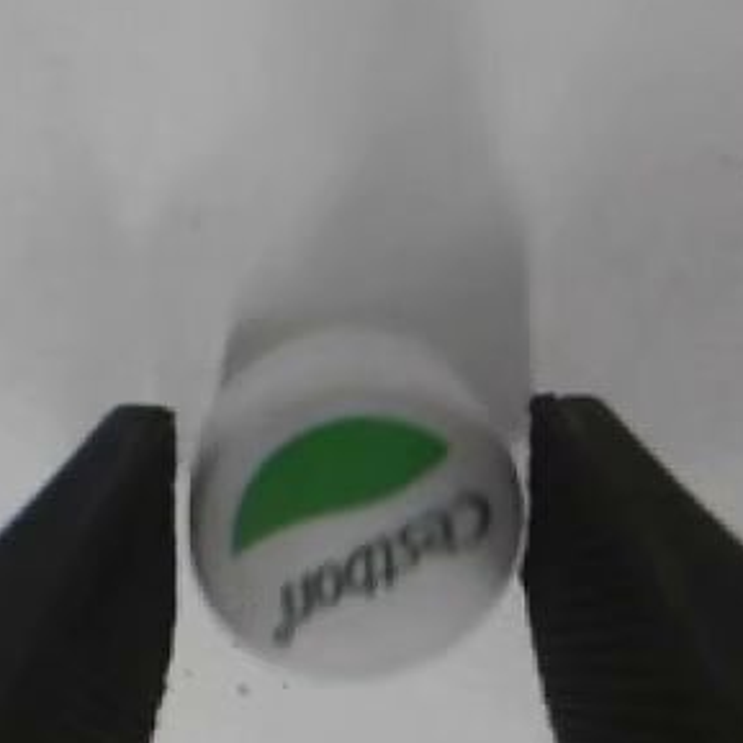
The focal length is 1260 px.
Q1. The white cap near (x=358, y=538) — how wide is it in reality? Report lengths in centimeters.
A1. ~2.9 cm

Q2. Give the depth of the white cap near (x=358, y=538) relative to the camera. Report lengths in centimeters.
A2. ~11.1 cm

